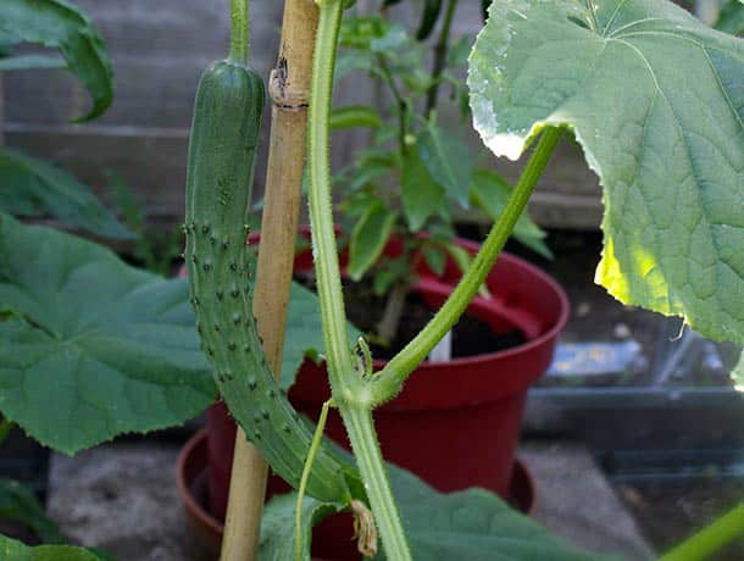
How wide is the red plastic pot at x=442, y=395, so I know how far to open the claw? Tell me briefly. Around 22.9 cm, I'd say.
How long do you think the thick green stem at x=468, y=279 is? Tell me briefly. Somewhere around 14.2 cm.
i need the depth for the small green plant at x=411, y=156
Tell me briefly. Roughly 117.2 cm.
Quick one: depth of the cucumber? Tell me briefly. Its depth is about 71.6 cm.
What is the distance between the cucumber at x=232, y=276 and the small green plant at x=411, y=156, measured point to point? Tell me briefly. ~47.2 cm
How distant is the thick green stem at x=468, y=279 from the red plastic pot at x=442, y=395? Tell me briefly. Somewhere around 40.2 cm.
